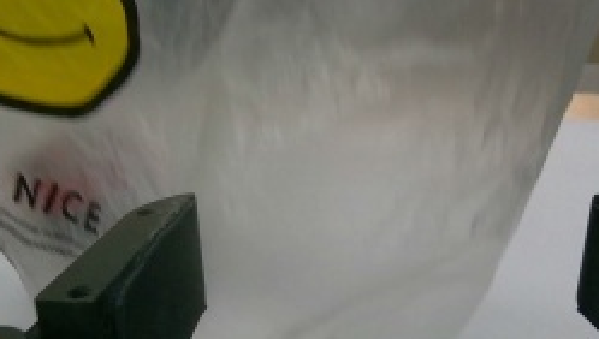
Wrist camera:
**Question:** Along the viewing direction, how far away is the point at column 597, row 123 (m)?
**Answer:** 0.380 m

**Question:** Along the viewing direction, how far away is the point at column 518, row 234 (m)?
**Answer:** 0.281 m

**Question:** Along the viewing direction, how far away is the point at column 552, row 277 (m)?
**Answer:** 0.248 m

